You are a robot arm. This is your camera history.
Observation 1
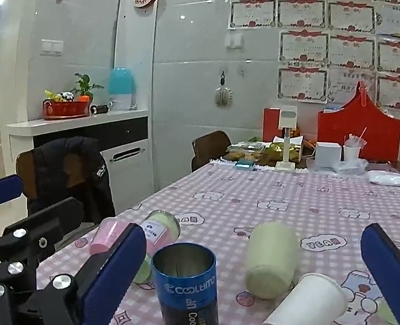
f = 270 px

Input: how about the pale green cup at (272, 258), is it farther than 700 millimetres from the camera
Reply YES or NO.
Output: NO
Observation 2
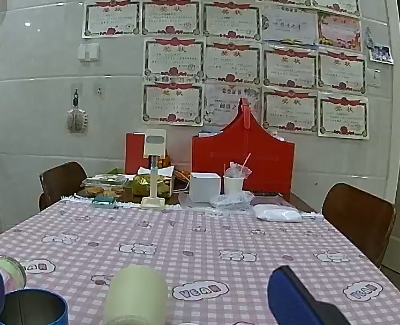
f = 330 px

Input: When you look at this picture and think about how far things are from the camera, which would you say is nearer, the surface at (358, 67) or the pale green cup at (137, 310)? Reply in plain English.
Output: Of the surface at (358, 67) and the pale green cup at (137, 310), the one in front from the camera's view is the pale green cup at (137, 310).
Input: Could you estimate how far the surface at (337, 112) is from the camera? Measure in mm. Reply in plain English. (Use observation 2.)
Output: In camera coordinates, the surface at (337, 112) has a depth of 1483 millimetres.
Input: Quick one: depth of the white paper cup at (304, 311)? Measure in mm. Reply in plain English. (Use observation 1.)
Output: In camera coordinates, the white paper cup at (304, 311) has a depth of 237 millimetres.
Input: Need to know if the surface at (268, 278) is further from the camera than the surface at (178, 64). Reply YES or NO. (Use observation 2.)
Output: NO
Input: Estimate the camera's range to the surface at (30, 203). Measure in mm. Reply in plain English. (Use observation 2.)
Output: By my estimate, the surface at (30, 203) is 1533 millimetres from the camera.
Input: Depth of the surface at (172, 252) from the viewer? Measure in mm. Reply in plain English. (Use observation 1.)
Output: The surface at (172, 252) is at a depth of 289 millimetres.
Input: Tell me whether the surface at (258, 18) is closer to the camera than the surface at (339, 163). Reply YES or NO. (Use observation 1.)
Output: NO
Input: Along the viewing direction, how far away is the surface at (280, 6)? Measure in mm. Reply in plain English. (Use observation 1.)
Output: The surface at (280, 6) lies at roughly 1281 millimetres from the camera.
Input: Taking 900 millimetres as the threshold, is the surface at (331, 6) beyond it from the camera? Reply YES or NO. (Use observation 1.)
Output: YES
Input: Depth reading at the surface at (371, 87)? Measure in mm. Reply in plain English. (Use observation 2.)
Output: Measured from the camera, the surface at (371, 87) is 1468 millimetres away.
